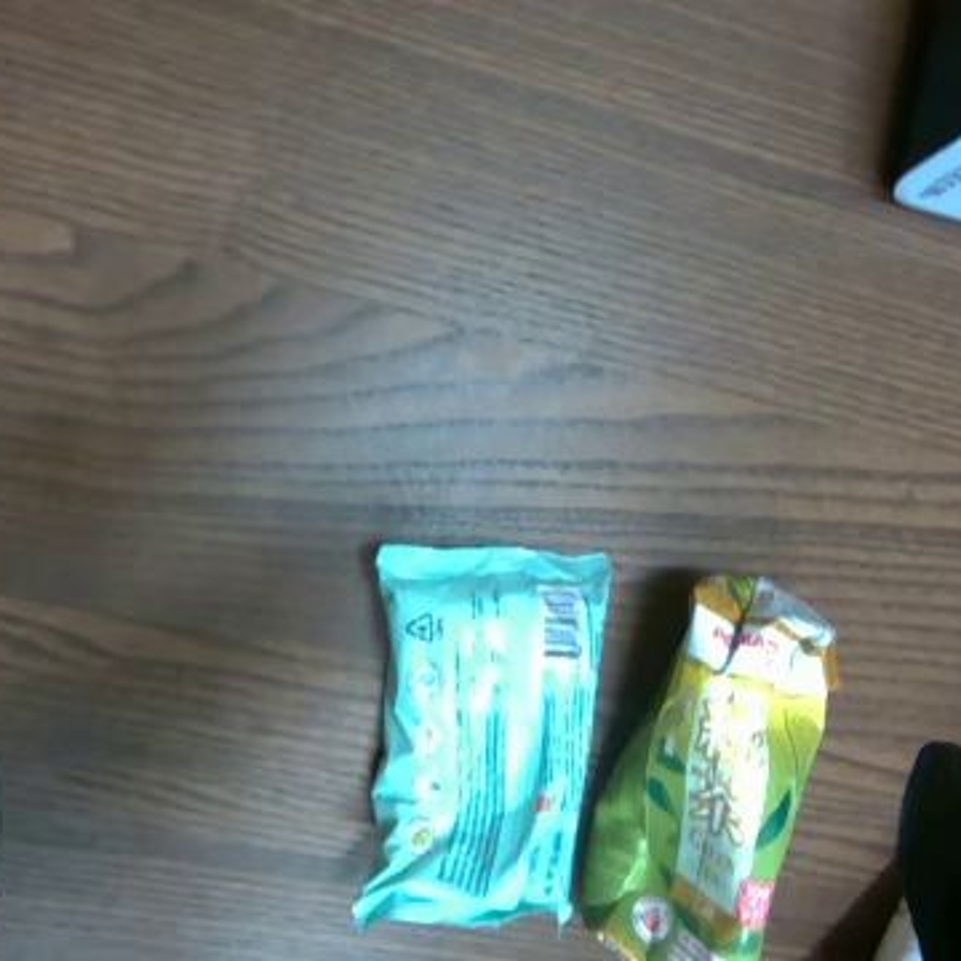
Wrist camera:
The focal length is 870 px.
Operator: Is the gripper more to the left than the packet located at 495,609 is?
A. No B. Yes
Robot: B
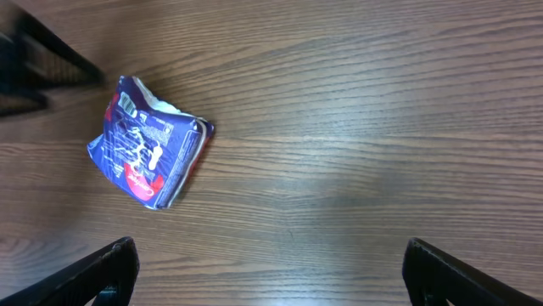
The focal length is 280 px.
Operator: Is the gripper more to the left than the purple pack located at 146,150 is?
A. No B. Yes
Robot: A
